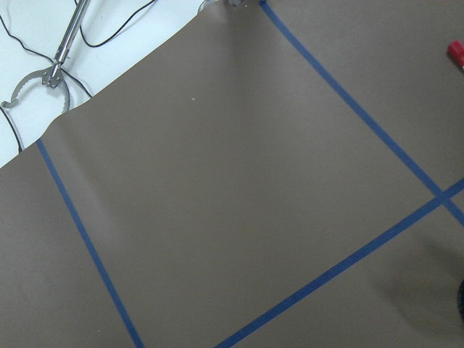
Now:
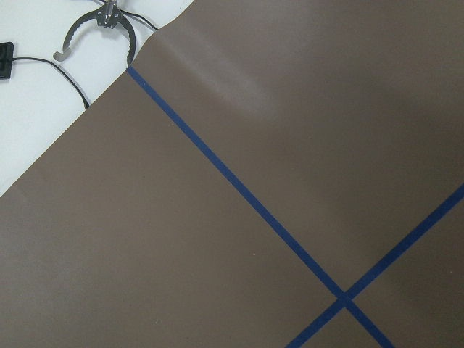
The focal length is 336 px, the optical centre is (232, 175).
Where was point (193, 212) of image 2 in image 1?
[60, 283]
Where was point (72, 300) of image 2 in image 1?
out of view
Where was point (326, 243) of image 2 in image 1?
[157, 335]
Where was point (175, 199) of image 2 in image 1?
[48, 267]
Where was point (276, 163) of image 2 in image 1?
[134, 252]
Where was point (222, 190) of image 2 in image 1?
[86, 267]
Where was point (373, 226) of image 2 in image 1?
[197, 328]
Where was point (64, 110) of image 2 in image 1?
[2, 154]
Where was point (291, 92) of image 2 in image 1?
[159, 190]
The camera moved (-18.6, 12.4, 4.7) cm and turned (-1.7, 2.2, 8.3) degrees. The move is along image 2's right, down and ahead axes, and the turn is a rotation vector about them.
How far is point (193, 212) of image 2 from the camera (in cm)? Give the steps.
Match in image 1: (60, 283)
Lens distortion: small
Without the rotation = (60, 283) rotated by (1.7, -2.2, -8.3) degrees = (62, 299)
Parallax in x = 62 - 193 = -131 px
Pixels from centre = 62 - 232 = -170 px
Depth = (focal length * move right - pixels from centre * move ahead) / parallax = (336 * (-18.6) - (-170) * 4.7) / (-131) = (-6249.6 - (-799)) / (-131) = -5450.6 / (-131) = 41.6 cm
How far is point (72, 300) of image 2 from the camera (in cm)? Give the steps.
Match in image 1: out of view, so can't triangulate
Estimated depth ≈ 43.3 cm
